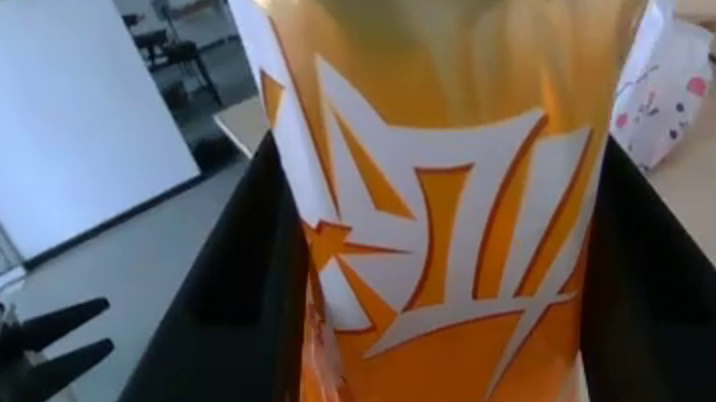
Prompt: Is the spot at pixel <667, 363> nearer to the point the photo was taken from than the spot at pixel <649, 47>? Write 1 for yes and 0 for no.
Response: 1

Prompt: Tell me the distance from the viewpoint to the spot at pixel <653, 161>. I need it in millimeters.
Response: 496

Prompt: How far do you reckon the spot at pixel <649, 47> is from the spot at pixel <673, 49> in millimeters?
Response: 45

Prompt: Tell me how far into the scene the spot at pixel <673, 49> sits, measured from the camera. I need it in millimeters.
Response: 487

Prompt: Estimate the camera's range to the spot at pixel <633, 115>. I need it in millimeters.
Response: 468

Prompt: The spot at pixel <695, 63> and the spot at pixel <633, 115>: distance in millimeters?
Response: 91

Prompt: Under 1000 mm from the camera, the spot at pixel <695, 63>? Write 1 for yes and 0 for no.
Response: 1

